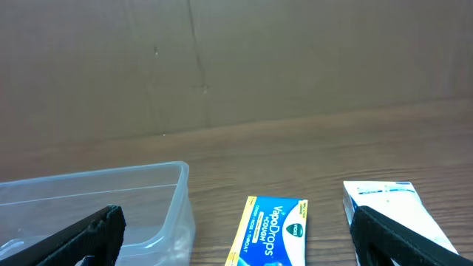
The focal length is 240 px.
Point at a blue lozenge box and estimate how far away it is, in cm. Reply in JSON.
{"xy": [268, 244], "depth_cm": 25.7}
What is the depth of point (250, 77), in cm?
59.1
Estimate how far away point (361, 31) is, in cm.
54.1
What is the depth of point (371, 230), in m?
0.080
